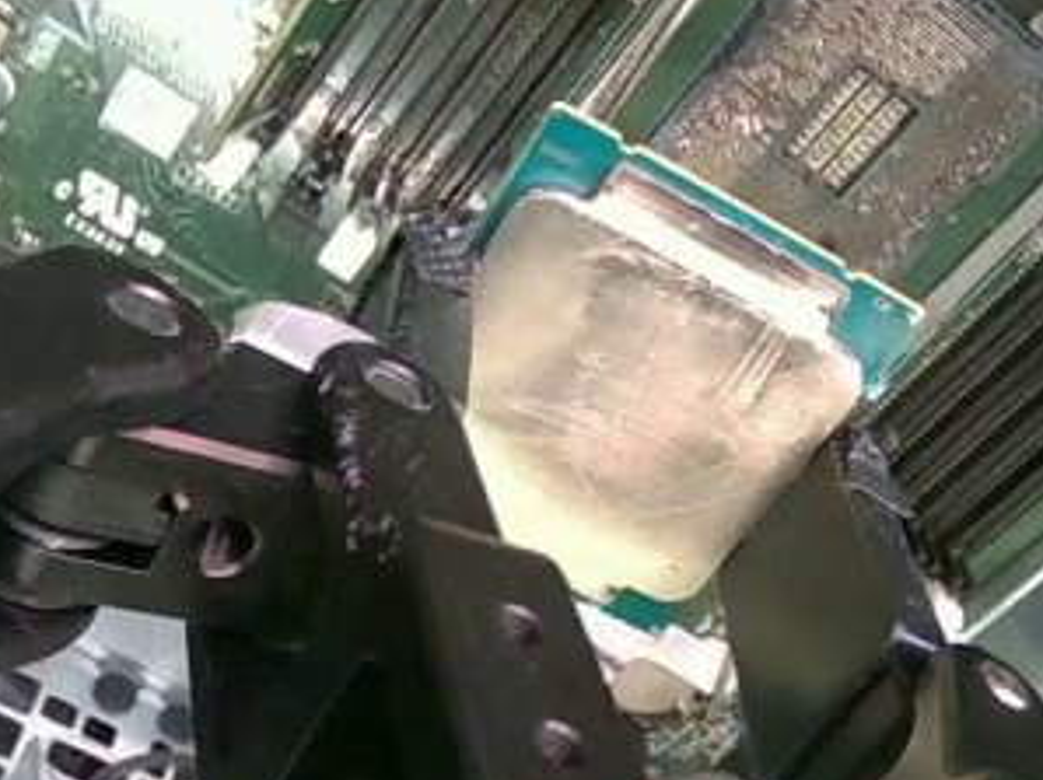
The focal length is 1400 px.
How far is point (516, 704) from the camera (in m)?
0.080
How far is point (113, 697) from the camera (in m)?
0.323
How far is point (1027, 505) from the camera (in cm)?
27.1
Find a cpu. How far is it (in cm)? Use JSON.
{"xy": [666, 365], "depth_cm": 14.3}
